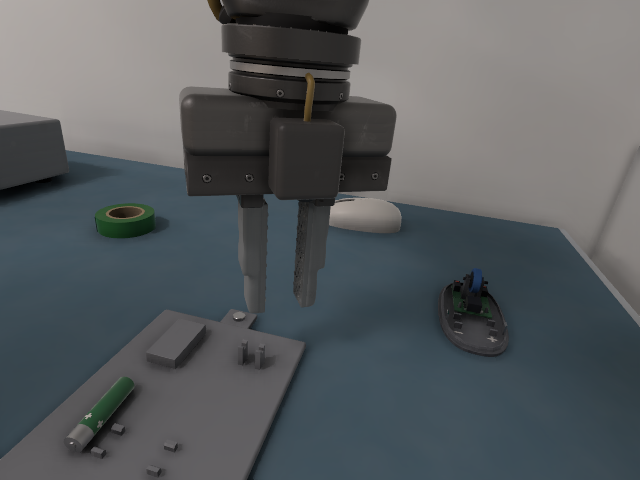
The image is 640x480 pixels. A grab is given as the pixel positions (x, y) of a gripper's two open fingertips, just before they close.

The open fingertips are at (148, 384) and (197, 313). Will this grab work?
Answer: Yes

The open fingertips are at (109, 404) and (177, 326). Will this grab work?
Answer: No

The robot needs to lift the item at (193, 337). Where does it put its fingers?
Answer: [[149, 337], [207, 352]]

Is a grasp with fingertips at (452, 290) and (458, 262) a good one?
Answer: No

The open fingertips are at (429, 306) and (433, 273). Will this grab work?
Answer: No

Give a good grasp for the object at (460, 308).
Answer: [[444, 285], [496, 297]]

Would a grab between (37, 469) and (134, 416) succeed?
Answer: No

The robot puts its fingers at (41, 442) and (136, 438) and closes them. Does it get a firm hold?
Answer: Yes

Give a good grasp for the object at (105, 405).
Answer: [[64, 417], [137, 418]]

